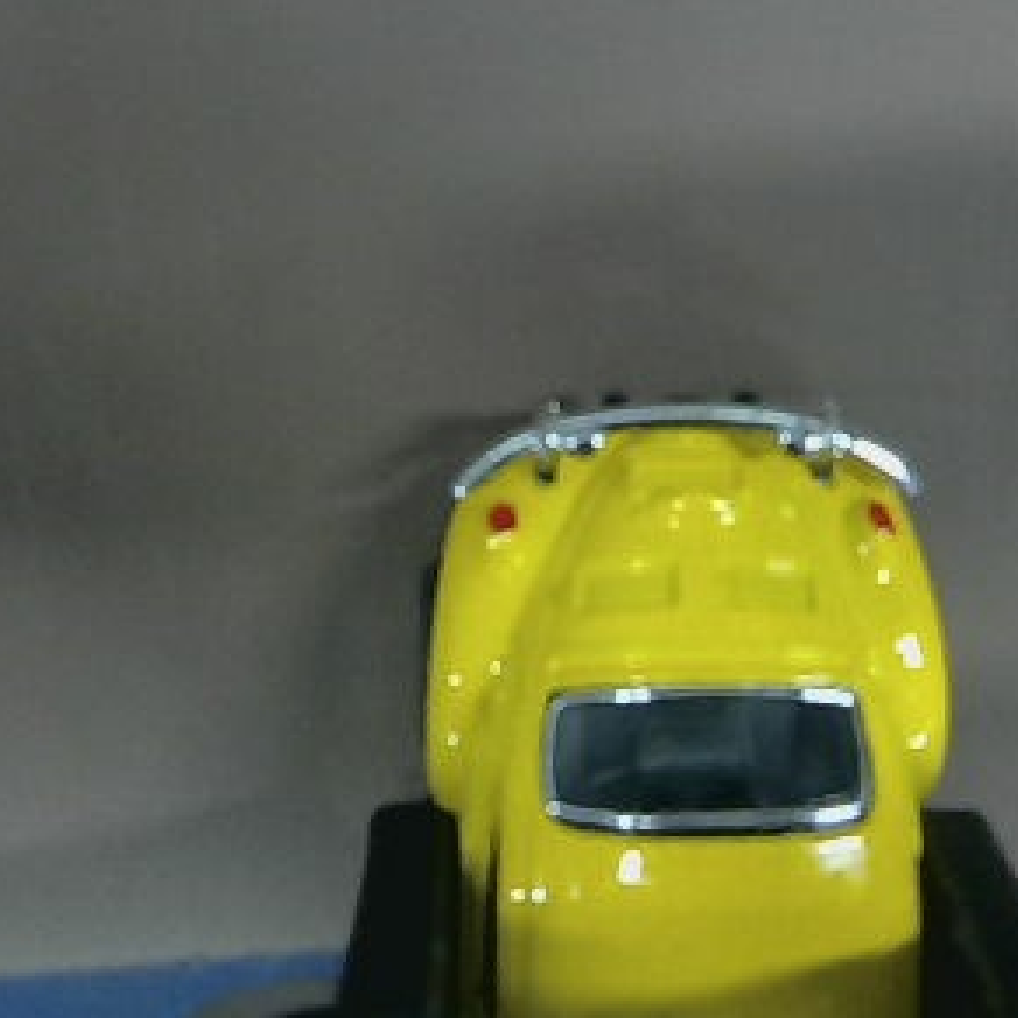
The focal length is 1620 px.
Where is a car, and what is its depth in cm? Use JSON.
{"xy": [690, 676], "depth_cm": 12.8}
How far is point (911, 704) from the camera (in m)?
0.134
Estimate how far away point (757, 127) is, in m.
0.151
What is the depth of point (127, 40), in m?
0.147
